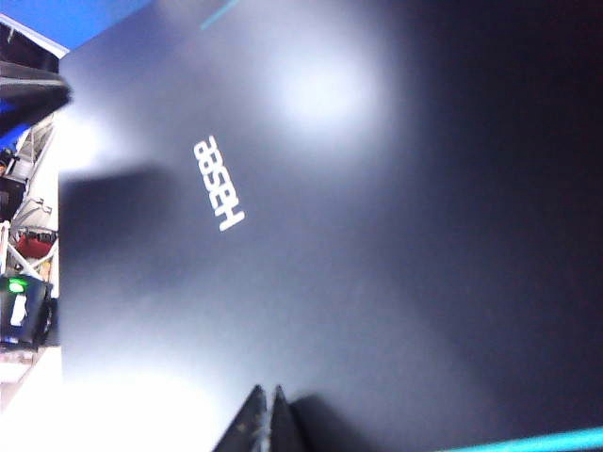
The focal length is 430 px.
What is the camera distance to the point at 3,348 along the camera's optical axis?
465 mm

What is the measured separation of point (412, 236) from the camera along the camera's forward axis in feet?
0.324

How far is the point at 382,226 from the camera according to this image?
0.339 feet

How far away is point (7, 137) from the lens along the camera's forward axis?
0.179 m

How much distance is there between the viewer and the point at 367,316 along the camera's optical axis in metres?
0.097

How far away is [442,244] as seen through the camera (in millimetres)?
95

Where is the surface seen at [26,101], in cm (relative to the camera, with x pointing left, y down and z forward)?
(11.3, -5.0, 17.4)

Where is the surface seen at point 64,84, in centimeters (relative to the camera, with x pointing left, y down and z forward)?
(10.0, -5.8, 17.8)

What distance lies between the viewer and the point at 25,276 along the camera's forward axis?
0.475 m

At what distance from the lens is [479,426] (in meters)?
0.080

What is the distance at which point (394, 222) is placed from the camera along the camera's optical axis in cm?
10.2
